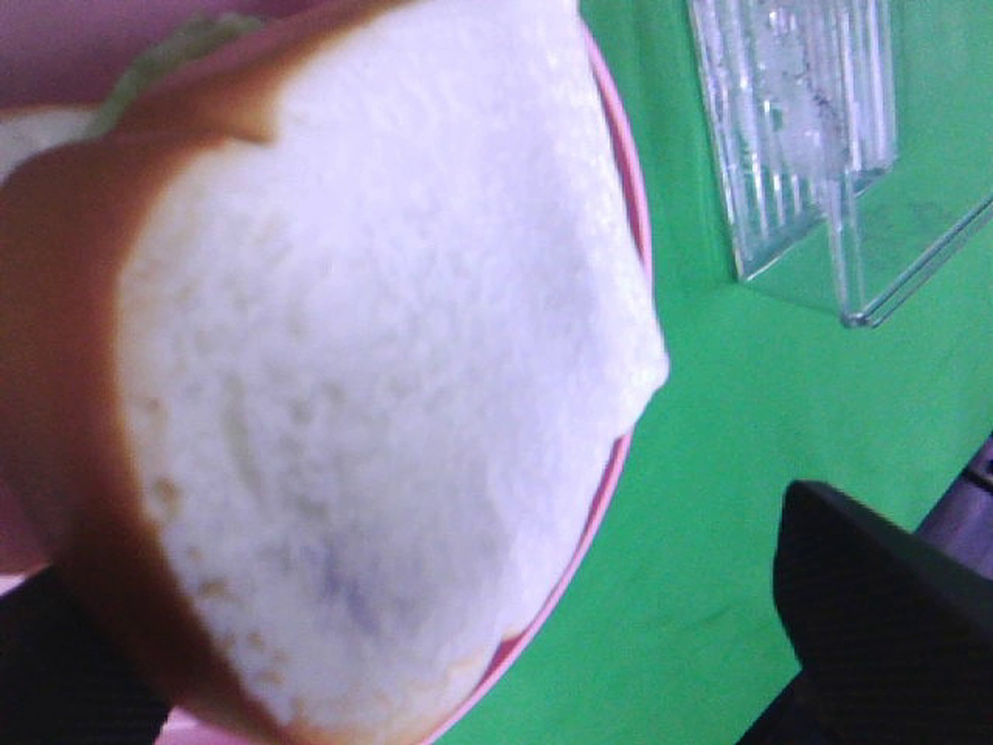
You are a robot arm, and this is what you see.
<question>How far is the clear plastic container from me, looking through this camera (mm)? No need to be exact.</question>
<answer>About 314mm.</answer>
